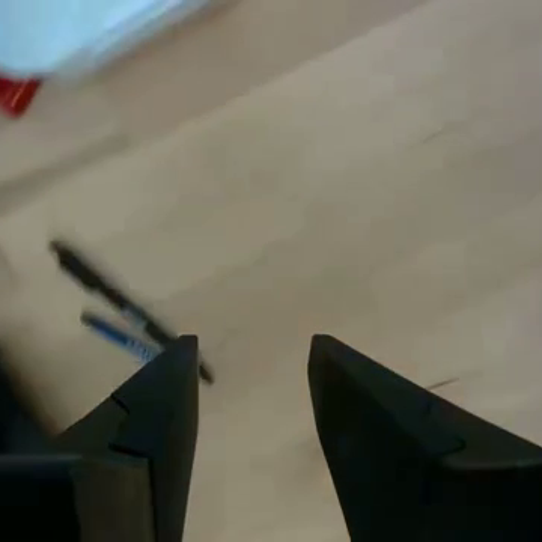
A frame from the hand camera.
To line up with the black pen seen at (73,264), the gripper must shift left.
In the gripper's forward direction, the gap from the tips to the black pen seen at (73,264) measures 8.4 inches.
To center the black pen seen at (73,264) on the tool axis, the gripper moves 3.9 inches to the left and 1.9 inches down.
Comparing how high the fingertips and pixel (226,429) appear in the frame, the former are higher.
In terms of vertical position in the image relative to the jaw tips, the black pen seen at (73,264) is further up.
